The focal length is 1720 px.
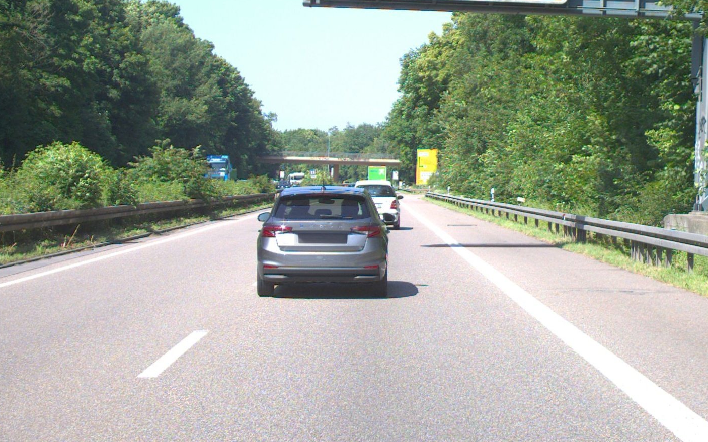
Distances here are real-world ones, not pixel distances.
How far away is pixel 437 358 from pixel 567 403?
2.92 metres

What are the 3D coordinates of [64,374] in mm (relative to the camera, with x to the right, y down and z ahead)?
(-2233, 1174, 13368)

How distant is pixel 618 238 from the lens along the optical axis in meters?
39.2

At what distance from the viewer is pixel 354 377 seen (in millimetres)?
13126

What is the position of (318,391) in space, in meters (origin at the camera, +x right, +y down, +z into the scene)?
(-0.25, 1.21, 12.36)

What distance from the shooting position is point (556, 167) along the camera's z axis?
62.6m

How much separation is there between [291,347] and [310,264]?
5.40m

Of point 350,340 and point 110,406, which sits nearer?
point 110,406

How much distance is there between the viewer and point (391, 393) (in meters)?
12.2

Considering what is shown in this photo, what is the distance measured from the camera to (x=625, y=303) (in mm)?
21003

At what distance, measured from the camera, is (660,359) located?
14.7 metres

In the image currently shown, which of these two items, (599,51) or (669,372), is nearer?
(669,372)

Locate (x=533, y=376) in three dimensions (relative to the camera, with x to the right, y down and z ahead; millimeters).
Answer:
(1390, 1199, 13371)

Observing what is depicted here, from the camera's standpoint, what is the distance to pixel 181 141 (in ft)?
215

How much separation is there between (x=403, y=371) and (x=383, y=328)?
3.88 meters

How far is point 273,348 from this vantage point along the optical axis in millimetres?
15328

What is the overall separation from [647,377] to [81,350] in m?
5.00

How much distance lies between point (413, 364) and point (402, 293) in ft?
28.9

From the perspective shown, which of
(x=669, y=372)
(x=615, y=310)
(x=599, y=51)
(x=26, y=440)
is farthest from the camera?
(x=599, y=51)

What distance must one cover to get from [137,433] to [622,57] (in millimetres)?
45711

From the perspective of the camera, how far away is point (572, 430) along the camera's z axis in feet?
34.5

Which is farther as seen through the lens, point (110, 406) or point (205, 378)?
point (205, 378)

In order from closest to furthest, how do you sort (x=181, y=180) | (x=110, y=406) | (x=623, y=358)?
1. (x=110, y=406)
2. (x=623, y=358)
3. (x=181, y=180)
